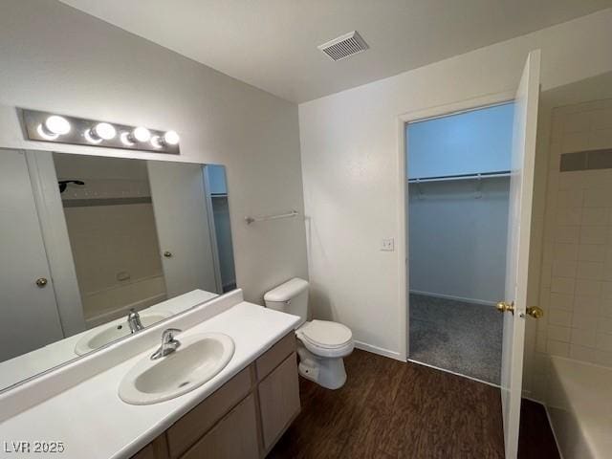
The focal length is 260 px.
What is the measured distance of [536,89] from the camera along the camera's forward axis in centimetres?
103

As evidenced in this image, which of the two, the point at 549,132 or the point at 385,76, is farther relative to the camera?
the point at 385,76

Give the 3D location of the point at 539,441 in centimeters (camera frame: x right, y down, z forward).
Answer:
(137, 124, 151)

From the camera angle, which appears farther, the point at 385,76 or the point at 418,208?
the point at 418,208

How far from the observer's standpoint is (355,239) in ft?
7.73

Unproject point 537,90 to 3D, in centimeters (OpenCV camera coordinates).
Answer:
(93, -56, 104)

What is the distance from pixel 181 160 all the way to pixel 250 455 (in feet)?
5.34

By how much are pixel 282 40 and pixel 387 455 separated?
245 centimetres

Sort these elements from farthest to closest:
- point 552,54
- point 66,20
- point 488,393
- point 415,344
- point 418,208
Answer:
point 418,208 > point 415,344 > point 488,393 > point 552,54 > point 66,20

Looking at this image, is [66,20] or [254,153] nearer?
[66,20]

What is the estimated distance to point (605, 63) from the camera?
4.51ft

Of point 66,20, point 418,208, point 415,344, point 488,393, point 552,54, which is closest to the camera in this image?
point 66,20

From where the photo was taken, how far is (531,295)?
1.68m

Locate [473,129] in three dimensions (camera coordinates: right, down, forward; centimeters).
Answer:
(188, -112, 289)

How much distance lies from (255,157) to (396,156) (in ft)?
3.63

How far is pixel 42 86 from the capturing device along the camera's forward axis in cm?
106

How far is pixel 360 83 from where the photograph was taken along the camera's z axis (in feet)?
6.79

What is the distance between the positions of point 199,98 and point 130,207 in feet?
2.65

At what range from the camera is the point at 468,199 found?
10.1ft

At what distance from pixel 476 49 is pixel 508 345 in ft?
5.95

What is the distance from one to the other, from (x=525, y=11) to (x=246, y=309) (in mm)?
2304

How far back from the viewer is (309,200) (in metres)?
2.55

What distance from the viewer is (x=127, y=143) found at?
1312 mm
